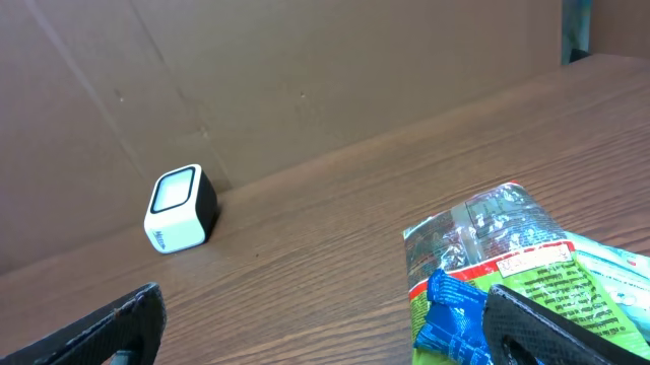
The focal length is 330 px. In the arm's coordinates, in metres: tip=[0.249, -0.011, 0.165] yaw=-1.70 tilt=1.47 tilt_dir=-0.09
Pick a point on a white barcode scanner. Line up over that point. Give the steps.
White barcode scanner: pixel (184, 209)
Where the gripper would land: below the image
Offset right in the image: about -0.264 m
Offset up in the image: about 0.334 m
Image right, in the arm's axes = (cos(yaw), sin(yaw)) = (cos(-1.70), sin(-1.70)) = (-0.129, -0.992)
Image up, in the arm's axes = (-sin(yaw), cos(yaw)) = (0.992, -0.129)
Move = offset right * image right + offset up * image up = -0.264 * (-0.129, -0.992) + 0.334 * (0.992, -0.129) = (0.365, 0.219) m
Target = tip + move = (0.249, -0.011) + (0.365, 0.219) = (0.614, 0.208) m
Length of the move = sqrt(0.365^2 + 0.219^2) = 0.426 m
Lined up already (within 0.02 m)? 0.426 >= 0.02, so no
